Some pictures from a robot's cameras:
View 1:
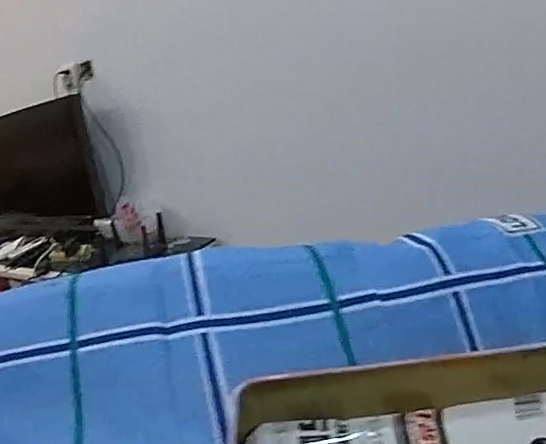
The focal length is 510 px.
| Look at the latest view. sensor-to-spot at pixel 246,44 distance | 4.5 ft |
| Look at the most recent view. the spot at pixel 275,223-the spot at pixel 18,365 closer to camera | The spot at pixel 18,365 |
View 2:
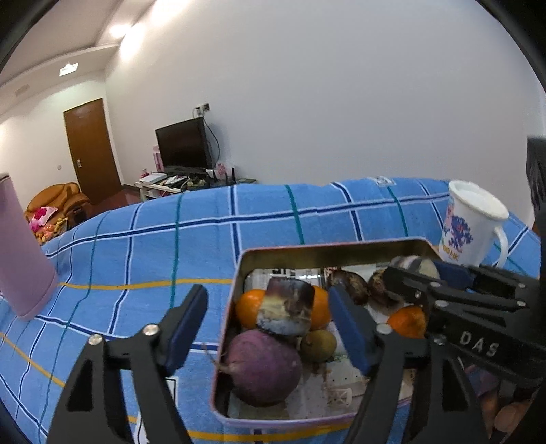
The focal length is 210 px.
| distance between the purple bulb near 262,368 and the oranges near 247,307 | 0.2 ft |
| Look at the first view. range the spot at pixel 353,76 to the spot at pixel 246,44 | 1.0 ft |
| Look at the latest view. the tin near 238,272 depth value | 0.6 ft |
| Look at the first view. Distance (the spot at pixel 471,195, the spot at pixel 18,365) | 3.8 ft |
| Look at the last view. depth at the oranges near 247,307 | 0.5 ft |
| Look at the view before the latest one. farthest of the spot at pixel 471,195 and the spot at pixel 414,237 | The spot at pixel 471,195 |
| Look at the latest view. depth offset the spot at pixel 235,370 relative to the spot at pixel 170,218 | -0.5 ft |
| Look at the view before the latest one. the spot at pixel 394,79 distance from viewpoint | 4.0 ft |
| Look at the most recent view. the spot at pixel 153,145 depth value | 7.1 ft |
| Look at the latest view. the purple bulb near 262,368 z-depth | 0.3 ft |
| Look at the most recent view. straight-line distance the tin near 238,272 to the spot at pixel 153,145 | 8.9 ft |
